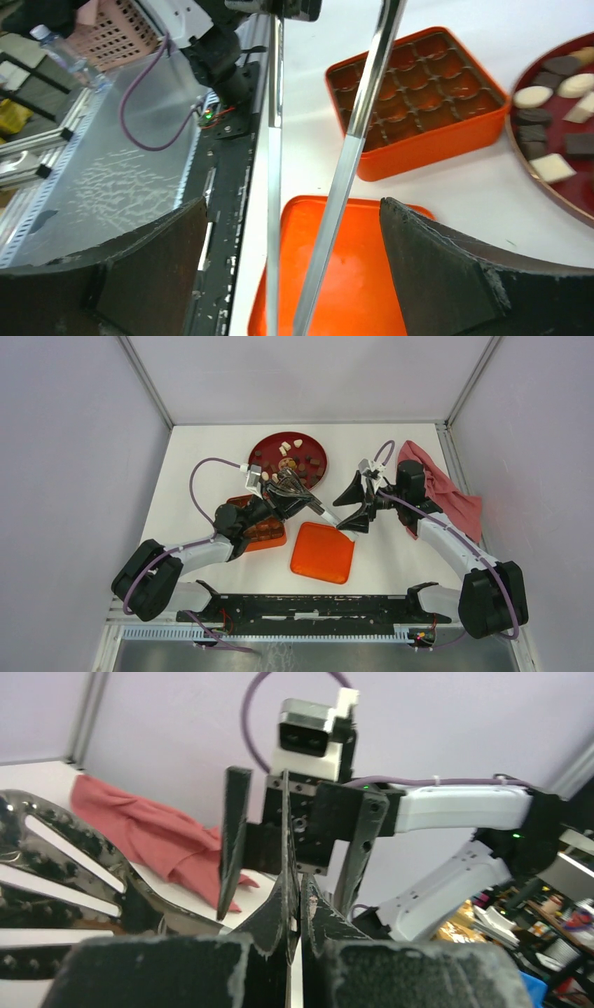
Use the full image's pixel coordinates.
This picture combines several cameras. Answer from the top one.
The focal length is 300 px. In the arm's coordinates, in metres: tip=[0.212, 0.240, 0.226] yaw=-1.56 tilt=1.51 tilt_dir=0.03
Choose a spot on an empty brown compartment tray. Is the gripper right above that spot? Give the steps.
Empty brown compartment tray: at (414, 98)
Going straight down, the gripper lands at: (357, 298)
Gap right in the picture ≈ 0.108 m
Gap up in the picture ≈ 0.235 m
Picture right, in the arm's axes = (cos(yaw), sin(yaw)) = (cos(-1.56), sin(-1.56)) = (0.011, -1.000)
Picture up, in the arm's axes = (-sin(yaw), cos(yaw)) = (1.000, 0.011)
Move = gap right · picture right + gap up · picture up = 0.108 · (0.011, -1.000) + 0.235 · (1.000, 0.011) = (0.236, -0.105) m
Goal = tip + move = (0.212, 0.240) + (0.236, -0.105) = (0.448, 0.135) m
Length of the move = √(0.236² + (-0.105)²) = 0.258 m
Lined up (within 0.02 m)? 0.258 ≥ 0.02, so no
